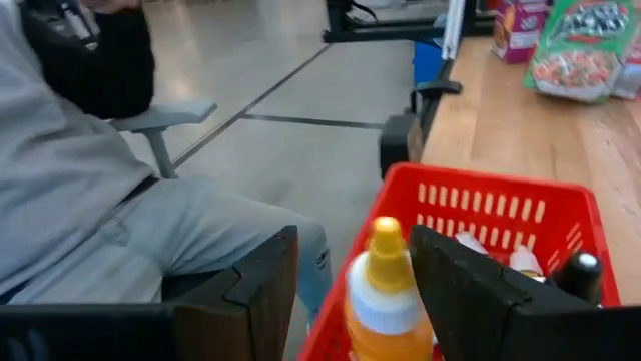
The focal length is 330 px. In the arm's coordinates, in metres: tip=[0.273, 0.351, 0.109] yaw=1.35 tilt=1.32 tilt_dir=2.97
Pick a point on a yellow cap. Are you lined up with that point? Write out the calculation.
Yellow cap: pixel (386, 286)
Going straight down, the gripper lands at: (357, 256)
Error right in the image ≈ 0.007 m
Error up in the image ≈ -0.014 m
Image right, in the arm's axes = (cos(yaw), sin(yaw)) = (cos(1.35), sin(1.35)) = (0.219, 0.976)
Image up, in the arm's axes = (-sin(yaw), cos(yaw)) = (-0.976, 0.219)
Move = error right × image right + error up × image up = 0.007 × (0.219, 0.976) + (-0.014) × (-0.976, 0.219) = (0.015, 0.004) m
Goal = tip + move = (0.273, 0.351) + (0.015, 0.004) = (0.288, 0.355) m
Distance to move = √(0.015² + 0.004²) = 0.016 m
Lined up (within 0.02 m)? 0.016 < 0.02, so yes
